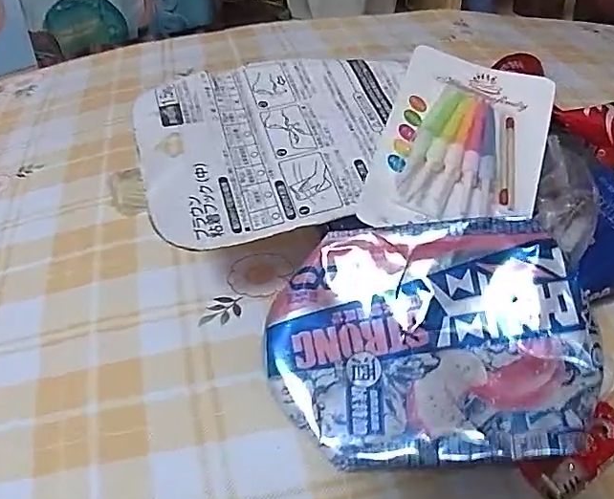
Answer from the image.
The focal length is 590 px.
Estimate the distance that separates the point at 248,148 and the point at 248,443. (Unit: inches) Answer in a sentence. The 3D distance between the point at 248,148 and the point at 248,443 comes to 4.9 inches.
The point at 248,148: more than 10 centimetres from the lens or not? yes
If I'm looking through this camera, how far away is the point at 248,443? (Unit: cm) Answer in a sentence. The camera sees the point at 248,443 at a depth of 21.0 centimetres.
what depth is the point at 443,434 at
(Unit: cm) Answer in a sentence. The point at 443,434 is at a depth of 18.5 centimetres.
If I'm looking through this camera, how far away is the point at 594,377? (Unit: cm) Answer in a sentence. The camera sees the point at 594,377 at a depth of 18.7 centimetres.
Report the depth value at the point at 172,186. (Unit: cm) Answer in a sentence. The z-distance from the camera to the point at 172,186 is 23.7 centimetres.
